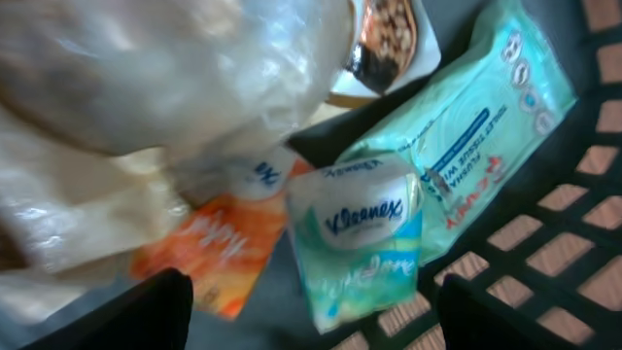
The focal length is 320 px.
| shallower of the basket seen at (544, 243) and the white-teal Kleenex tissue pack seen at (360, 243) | the white-teal Kleenex tissue pack |
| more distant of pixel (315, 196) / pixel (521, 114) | pixel (521, 114) |
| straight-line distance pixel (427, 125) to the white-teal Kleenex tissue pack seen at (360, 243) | 5.9 cm |
